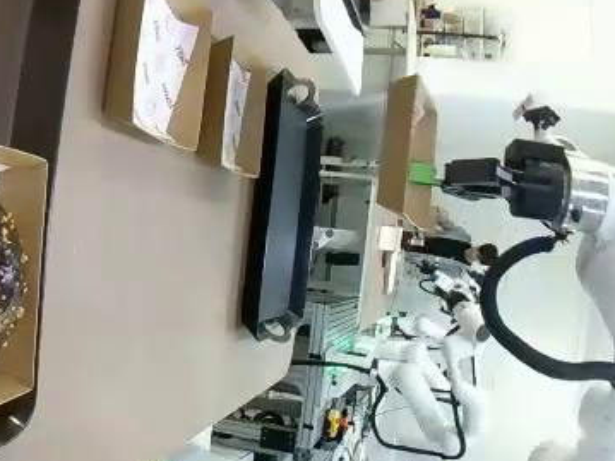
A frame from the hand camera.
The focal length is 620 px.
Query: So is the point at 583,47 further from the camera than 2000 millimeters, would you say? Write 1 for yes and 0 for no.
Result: 1
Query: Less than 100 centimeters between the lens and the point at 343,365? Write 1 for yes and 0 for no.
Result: 0
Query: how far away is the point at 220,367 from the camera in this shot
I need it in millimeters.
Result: Around 768 millimeters.
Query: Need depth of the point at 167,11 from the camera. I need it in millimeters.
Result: 548 millimeters or so.
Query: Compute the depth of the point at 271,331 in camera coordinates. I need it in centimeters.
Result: Somewhere near 93.9 centimeters.
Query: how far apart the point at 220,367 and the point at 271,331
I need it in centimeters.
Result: roughly 18.1 centimeters
